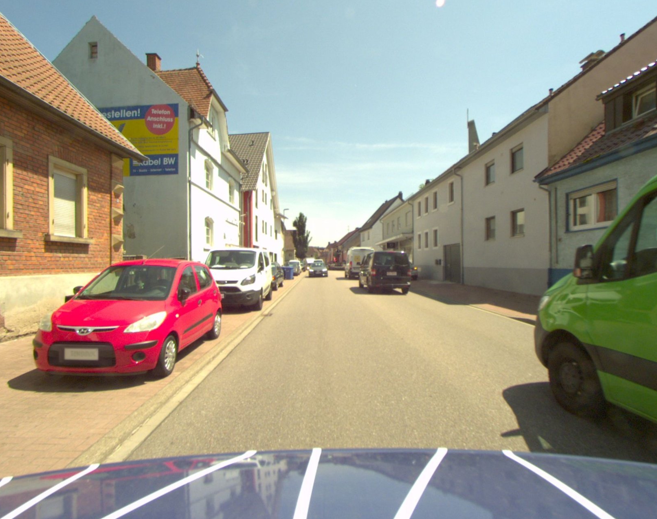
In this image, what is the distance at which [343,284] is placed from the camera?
78.6 ft

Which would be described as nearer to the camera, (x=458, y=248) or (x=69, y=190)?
(x=69, y=190)

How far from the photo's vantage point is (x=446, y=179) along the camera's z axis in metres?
24.1

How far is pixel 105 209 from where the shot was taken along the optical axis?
964 centimetres

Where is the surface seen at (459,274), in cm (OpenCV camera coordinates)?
(790, 91, 2258)

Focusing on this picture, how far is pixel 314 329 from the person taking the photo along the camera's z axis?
8912 millimetres

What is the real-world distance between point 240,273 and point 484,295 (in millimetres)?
10586

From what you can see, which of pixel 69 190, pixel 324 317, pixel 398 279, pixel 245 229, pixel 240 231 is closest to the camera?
pixel 69 190

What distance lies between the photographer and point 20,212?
695 centimetres

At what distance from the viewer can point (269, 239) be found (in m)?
37.5

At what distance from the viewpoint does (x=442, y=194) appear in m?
25.2

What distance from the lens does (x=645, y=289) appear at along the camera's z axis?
2573 mm

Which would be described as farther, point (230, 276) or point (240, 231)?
point (240, 231)

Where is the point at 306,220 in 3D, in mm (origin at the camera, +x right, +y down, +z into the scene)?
(-3648, -6685, 63405)

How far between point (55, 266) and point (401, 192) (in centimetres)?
5865

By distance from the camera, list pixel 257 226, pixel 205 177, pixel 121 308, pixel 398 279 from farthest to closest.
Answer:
1. pixel 257 226
2. pixel 205 177
3. pixel 398 279
4. pixel 121 308

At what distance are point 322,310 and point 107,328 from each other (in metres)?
8.21

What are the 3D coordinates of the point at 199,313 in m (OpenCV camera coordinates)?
(-2.13, 0.90, 6.06)

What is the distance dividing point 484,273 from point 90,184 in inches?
676

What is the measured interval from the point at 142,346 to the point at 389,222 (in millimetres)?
41786

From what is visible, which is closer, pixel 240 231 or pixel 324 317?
pixel 324 317

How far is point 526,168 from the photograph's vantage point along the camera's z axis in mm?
15075

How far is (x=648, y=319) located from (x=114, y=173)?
1122 centimetres
